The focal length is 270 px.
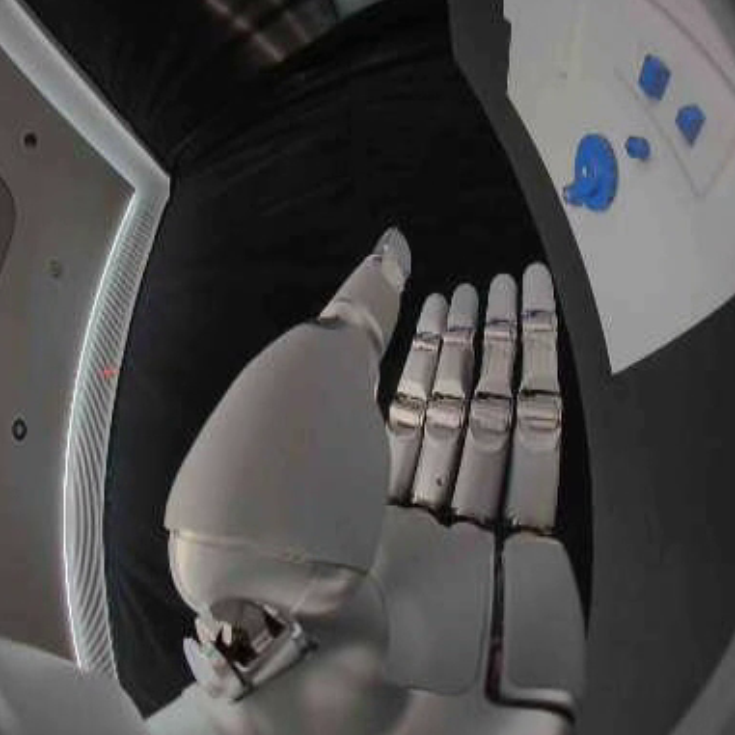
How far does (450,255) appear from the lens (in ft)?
2.000

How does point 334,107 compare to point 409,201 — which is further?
point 334,107

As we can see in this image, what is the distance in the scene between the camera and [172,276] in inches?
37.36

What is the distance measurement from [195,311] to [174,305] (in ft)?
0.560

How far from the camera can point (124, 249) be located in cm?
94.9

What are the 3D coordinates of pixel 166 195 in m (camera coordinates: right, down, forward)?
(-1.237, -0.843, 1.181)

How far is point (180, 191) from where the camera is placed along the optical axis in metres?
1.131

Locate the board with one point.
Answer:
(699,257)

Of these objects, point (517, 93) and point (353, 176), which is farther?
point (353, 176)

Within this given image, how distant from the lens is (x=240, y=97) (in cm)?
99.4

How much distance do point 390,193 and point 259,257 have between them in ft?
1.505

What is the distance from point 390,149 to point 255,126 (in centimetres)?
80.7

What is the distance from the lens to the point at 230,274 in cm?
82.6

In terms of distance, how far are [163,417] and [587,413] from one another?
1169 mm

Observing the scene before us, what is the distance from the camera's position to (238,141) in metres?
1.038

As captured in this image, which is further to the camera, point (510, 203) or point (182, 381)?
point (182, 381)

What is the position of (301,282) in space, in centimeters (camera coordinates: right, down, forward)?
(-19.0, -19.7, 72.7)

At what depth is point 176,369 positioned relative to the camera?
81.5 centimetres
